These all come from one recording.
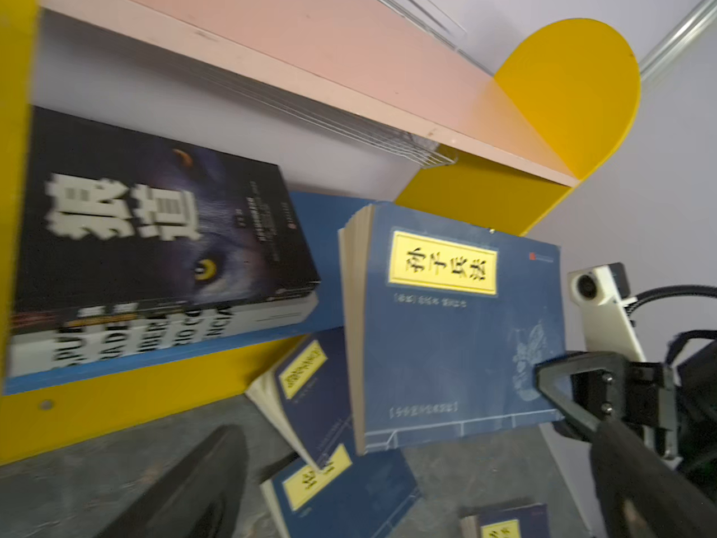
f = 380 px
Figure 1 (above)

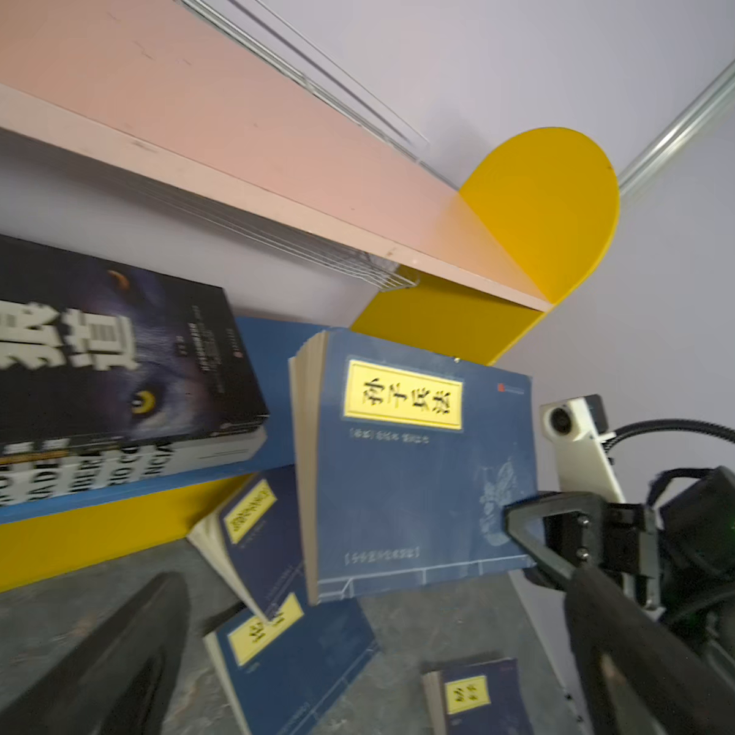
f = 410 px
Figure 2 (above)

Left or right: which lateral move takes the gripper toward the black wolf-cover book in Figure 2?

left

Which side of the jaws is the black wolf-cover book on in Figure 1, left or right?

left

